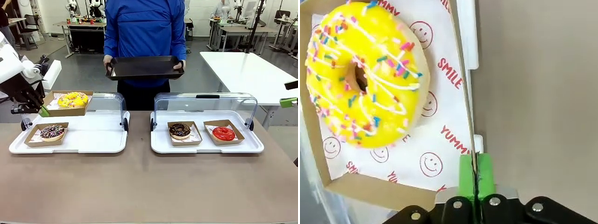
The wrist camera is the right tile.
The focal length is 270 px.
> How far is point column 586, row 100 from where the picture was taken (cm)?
34.6
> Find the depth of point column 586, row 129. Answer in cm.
35.8
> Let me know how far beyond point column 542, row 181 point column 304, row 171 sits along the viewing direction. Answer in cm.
182.9
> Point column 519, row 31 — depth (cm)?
35.3
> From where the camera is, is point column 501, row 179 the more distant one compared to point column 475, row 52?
yes
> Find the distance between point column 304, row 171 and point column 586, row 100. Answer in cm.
249.7
